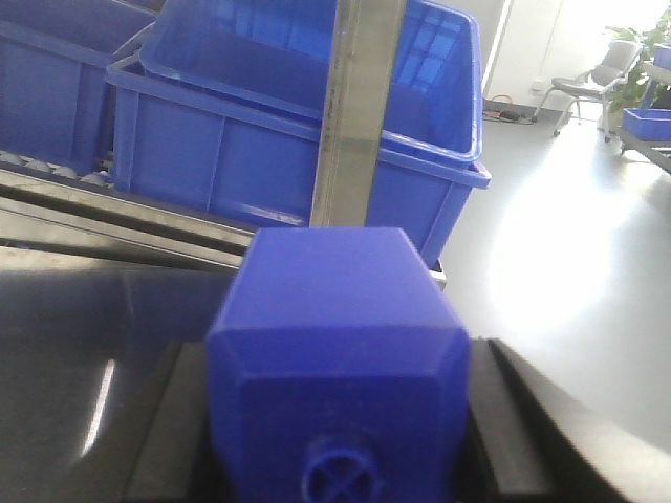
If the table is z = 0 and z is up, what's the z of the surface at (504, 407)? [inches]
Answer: ~11.4 in.
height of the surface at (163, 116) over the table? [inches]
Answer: ~6.4 in.
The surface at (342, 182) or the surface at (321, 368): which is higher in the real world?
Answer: The surface at (321, 368).
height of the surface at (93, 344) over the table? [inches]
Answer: ~0.0 in.
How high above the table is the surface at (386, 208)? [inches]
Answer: ~3.5 in.
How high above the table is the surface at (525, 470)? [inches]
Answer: ~11.5 in.
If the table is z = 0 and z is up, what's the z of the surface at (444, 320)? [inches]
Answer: ~12.0 in.
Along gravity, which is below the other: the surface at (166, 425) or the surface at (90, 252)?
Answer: The surface at (90, 252).
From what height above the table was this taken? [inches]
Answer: ~13.7 in.
